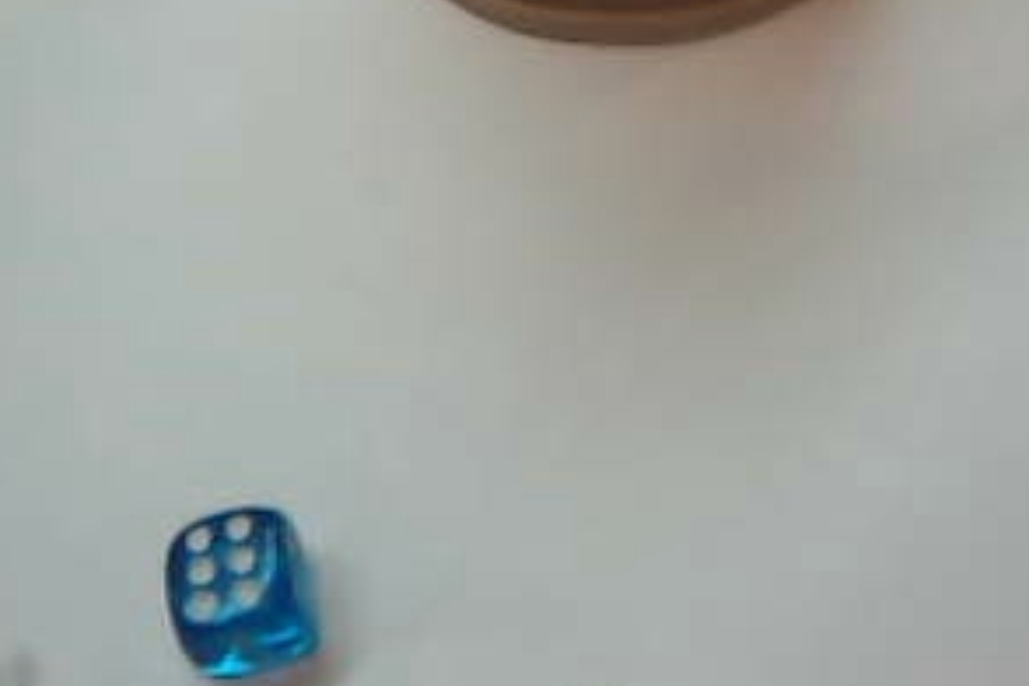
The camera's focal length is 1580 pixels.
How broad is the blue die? 1.3 centimeters
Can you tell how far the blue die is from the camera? 14.4 centimeters
